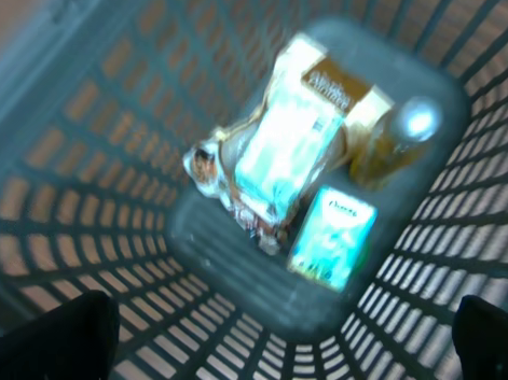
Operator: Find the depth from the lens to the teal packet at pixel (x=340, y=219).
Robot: 28.9 cm
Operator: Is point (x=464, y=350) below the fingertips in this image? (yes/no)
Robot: yes
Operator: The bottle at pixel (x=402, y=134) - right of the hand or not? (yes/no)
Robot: yes
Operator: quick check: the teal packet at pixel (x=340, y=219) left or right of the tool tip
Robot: right
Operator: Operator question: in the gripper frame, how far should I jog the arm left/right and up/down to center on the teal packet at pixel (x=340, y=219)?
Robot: right by 5.0 cm / down by 7.9 cm
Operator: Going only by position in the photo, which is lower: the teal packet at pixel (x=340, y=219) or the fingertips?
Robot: the fingertips
